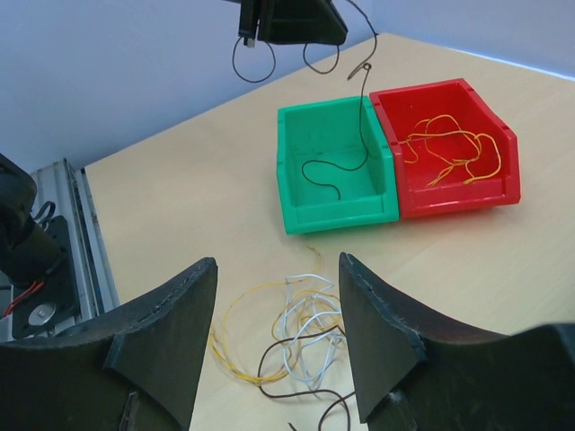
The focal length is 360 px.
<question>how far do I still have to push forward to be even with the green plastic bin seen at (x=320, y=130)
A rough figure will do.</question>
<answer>about 32 cm</answer>
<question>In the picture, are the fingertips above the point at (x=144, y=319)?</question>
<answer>yes</answer>
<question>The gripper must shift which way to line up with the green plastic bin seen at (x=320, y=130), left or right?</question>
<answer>right</answer>
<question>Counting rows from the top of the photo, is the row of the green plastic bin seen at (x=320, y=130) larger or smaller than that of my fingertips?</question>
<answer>smaller</answer>
